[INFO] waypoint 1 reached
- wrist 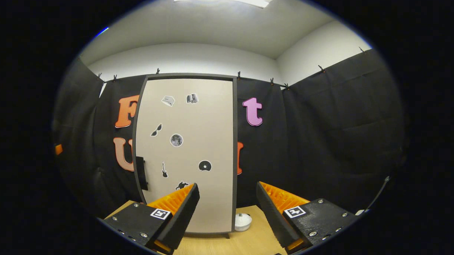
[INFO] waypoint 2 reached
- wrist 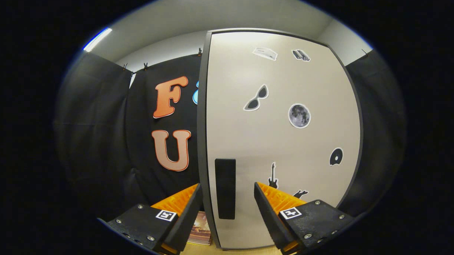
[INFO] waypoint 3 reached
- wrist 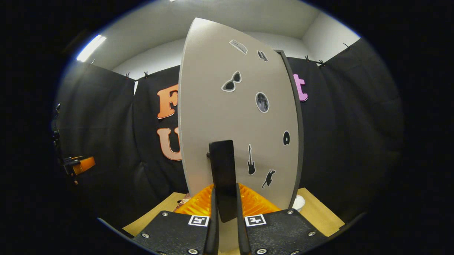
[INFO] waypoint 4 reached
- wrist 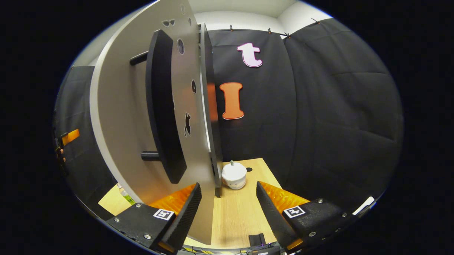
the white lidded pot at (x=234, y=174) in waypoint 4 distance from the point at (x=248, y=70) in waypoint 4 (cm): 74.6
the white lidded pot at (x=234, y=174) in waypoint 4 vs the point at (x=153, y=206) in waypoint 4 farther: white lidded pot at (x=234, y=174) in waypoint 4
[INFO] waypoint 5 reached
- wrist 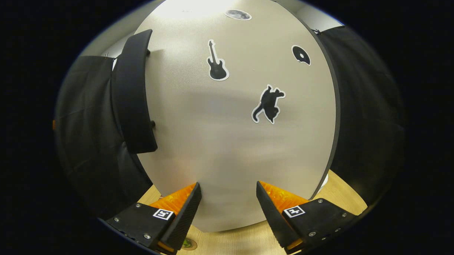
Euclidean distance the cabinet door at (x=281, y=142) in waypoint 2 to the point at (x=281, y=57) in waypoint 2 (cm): 20.8
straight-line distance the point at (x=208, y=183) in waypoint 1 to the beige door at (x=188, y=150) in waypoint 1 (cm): 15.4
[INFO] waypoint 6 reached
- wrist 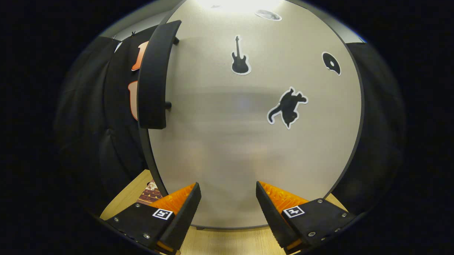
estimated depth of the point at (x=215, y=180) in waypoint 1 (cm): 37.6
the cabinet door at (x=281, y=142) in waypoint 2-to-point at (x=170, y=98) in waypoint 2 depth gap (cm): 58.0
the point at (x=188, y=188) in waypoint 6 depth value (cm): 12.3
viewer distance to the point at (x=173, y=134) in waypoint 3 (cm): 78.8
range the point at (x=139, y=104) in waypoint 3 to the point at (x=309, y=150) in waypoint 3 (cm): 149.1
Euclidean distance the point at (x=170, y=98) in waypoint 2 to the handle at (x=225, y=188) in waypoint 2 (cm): 80.8
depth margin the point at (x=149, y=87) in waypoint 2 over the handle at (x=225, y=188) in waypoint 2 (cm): 62.7
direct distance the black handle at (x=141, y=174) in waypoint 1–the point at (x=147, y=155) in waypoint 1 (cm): 8.4
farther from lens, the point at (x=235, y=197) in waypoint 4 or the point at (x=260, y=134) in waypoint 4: point at (x=260, y=134) in waypoint 4
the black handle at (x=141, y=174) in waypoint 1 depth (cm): 30.3
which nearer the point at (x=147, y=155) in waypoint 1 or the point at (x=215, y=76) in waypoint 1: point at (x=147, y=155) in waypoint 1
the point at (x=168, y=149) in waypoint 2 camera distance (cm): 73.2
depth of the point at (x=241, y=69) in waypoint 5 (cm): 10.8
